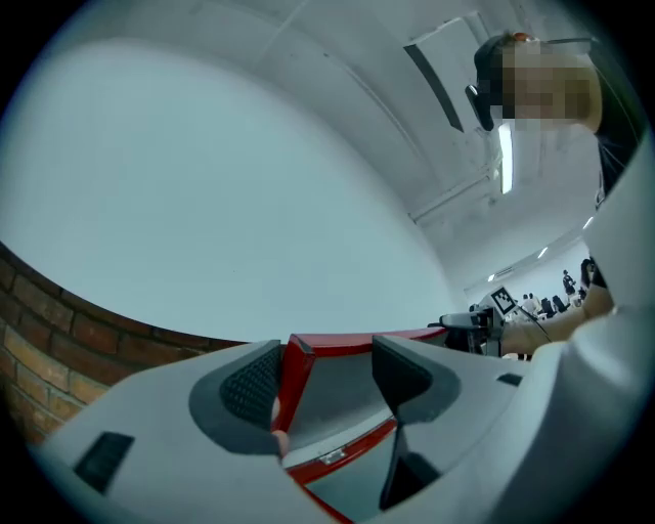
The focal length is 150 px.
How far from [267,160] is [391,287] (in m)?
0.635

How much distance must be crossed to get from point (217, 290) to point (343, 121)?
5.510 feet

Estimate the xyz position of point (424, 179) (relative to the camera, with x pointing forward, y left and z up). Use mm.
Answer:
(1662, -1242, 1066)

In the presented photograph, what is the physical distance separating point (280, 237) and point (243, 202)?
11.1 centimetres

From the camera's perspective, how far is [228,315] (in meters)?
0.196

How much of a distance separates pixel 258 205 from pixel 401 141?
176.3cm

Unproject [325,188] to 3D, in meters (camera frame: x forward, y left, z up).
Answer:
(0.557, 0.007, 0.281)

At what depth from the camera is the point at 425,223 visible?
238.1 centimetres

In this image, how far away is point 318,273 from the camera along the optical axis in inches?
13.98

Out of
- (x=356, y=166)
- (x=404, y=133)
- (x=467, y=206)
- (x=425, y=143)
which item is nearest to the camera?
(x=356, y=166)

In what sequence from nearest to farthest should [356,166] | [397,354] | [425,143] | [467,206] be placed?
[397,354] → [356,166] → [425,143] → [467,206]

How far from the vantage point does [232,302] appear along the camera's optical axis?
0.682 ft

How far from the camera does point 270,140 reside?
442 millimetres

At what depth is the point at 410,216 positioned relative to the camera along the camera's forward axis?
180.2cm

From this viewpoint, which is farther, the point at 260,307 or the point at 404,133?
the point at 404,133

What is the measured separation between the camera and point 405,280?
76.2 centimetres

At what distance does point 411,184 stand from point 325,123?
1.290 meters

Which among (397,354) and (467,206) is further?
(467,206)

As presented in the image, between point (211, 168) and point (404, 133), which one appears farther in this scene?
point (404, 133)

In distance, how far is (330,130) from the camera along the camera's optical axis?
3.538 ft

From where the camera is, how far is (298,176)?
1.520ft

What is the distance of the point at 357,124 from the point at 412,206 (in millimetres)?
1336

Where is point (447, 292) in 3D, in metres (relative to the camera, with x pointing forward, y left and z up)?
(1.994, -1.833, -0.460)
